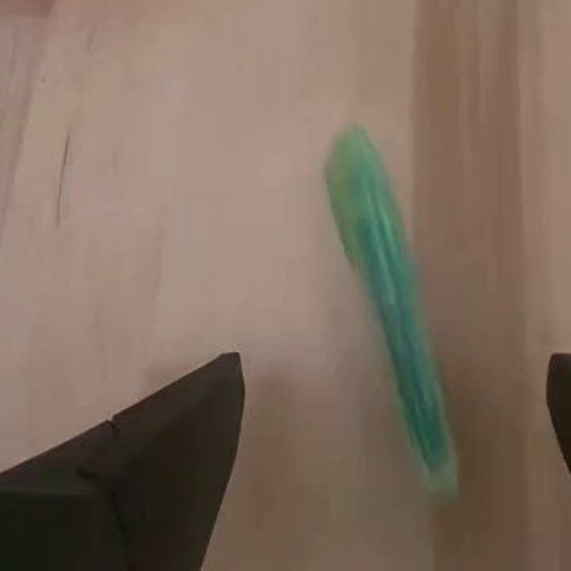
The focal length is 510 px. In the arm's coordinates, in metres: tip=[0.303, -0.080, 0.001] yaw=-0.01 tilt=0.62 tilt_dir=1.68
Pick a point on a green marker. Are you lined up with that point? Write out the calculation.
Green marker: at (390, 302)
Where the gripper would land, going straight down: (400, 381)
Gap right in the picture: about -0.002 m
Gap up in the picture: about 0.019 m
Picture right, in the arm's axes = (cos(yaw), sin(yaw)) = (cos(-0.01), sin(-0.01)) = (1.000, -0.010)
Picture up, in the arm's axes = (-sin(yaw), cos(yaw)) = (0.010, 1.000)
Move = gap right * picture right + gap up * picture up = -0.002 * (1.000, -0.010) + 0.019 * (0.010, 1.000) = (-0.002, 0.019) m
Goal = tip + move = (0.303, -0.080) + (-0.002, 0.019) = (0.301, -0.061) m
Distance to move = sqrt((-0.002)^2 + 0.019^2) = 0.019 m
Lined up (within 0.02 m)? 0.019 < 0.02, so yes
